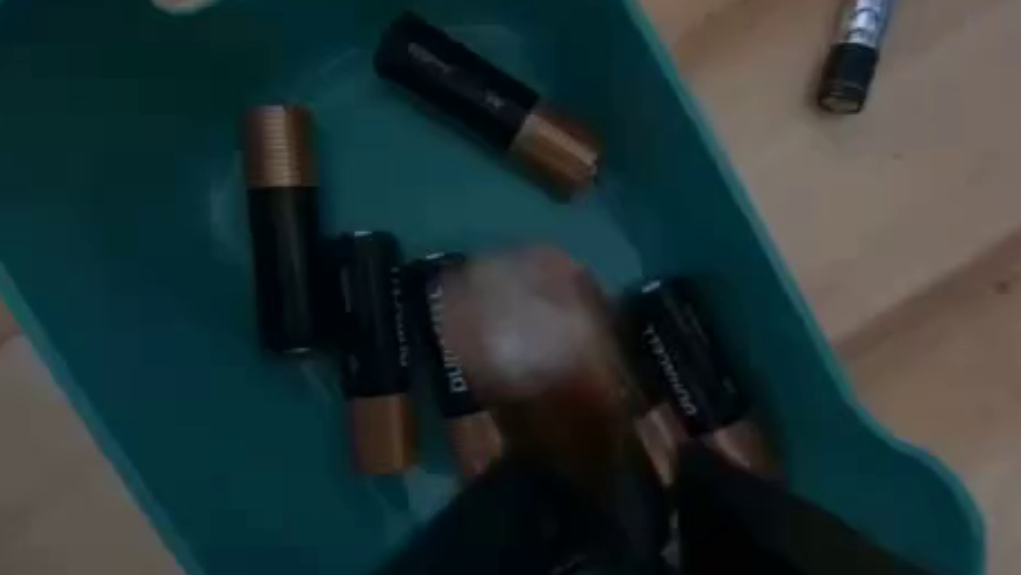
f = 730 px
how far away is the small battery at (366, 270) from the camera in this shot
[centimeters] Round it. 15
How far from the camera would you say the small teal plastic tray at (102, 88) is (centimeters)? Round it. 12
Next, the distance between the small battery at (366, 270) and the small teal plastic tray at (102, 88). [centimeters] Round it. 5
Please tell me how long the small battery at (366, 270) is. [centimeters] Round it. 5
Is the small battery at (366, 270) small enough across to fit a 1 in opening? Yes
